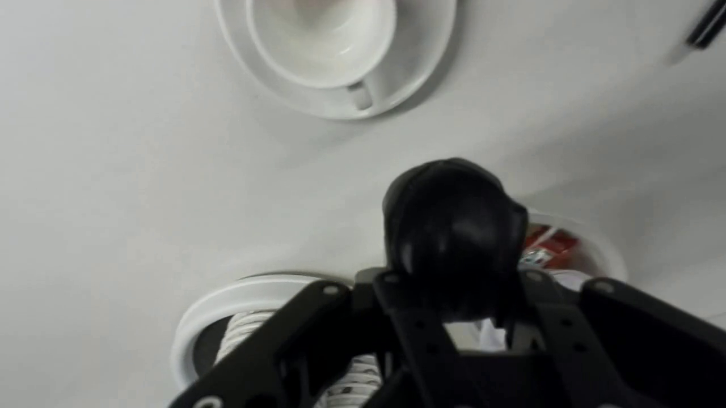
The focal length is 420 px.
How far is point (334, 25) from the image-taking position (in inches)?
7.91

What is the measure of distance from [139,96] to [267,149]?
0.274 ft

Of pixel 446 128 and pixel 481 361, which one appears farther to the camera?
pixel 446 128

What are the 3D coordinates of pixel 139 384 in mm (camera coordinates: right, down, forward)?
(-252, 200, 465)

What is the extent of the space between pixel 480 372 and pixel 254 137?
225 mm

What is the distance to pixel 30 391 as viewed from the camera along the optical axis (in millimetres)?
480

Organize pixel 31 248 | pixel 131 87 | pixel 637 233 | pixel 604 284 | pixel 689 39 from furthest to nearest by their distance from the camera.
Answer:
pixel 31 248, pixel 637 233, pixel 131 87, pixel 689 39, pixel 604 284

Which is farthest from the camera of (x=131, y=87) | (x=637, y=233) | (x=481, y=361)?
(x=637, y=233)

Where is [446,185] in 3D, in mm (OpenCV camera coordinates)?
(26, -7, 132)

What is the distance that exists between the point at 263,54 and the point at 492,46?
0.420 feet

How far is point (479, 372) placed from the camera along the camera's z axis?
8.9 centimetres

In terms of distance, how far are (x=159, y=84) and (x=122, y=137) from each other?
5.2 centimetres

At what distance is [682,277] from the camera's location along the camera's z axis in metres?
0.33

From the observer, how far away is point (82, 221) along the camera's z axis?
0.32 m

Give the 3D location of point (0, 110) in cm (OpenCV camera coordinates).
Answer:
(-23.5, -6.2, 26.9)

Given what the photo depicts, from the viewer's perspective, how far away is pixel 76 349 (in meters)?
0.43

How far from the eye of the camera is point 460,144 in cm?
27.1

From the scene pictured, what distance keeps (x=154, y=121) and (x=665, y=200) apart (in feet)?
1.15

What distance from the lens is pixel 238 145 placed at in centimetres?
27.8

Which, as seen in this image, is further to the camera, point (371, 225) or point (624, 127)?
point (371, 225)

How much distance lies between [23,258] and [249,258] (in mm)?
192

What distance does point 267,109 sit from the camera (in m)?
0.26
